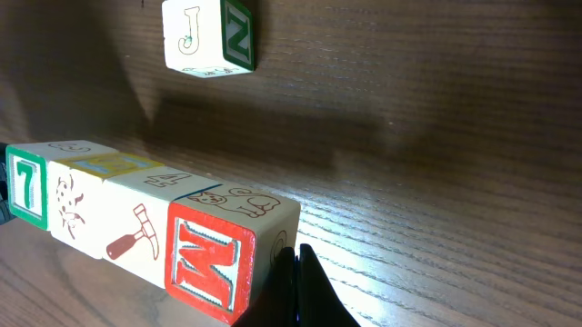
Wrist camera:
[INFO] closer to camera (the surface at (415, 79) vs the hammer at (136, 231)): The hammer at (136, 231)
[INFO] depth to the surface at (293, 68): 0.142 meters
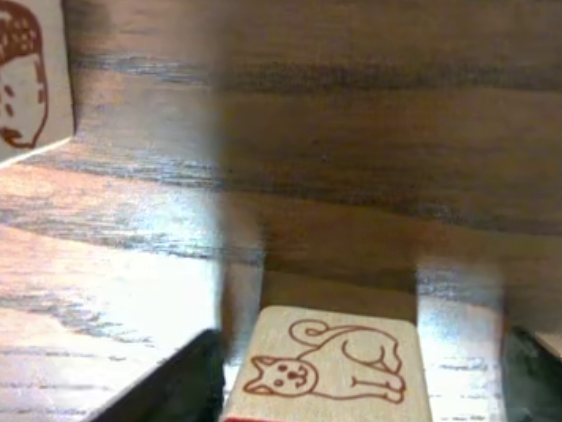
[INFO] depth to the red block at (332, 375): 0.080 meters
